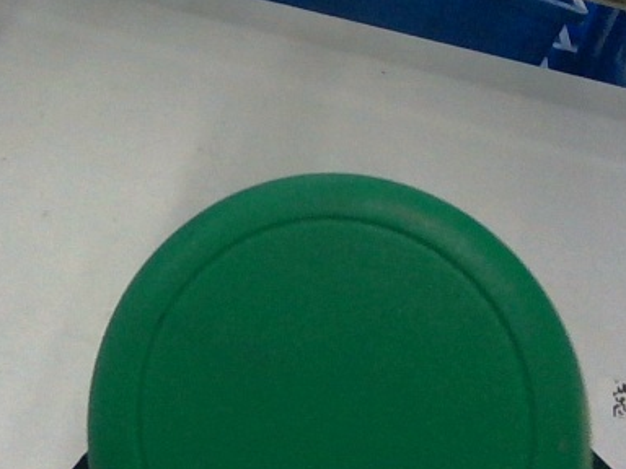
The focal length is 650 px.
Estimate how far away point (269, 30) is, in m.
0.44
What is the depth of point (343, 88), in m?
0.41
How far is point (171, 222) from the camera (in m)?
0.33
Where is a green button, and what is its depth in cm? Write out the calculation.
Location: (341, 383)
Opposite edges: (93, 372), (581, 372)
Size in the image = 581 − 93 = 488 px
Actual size ≈ 5.0 cm
Depth = focal length × actual size ÷ size in the image = 650 × 5.0 ÷ 488 = 6.7 cm
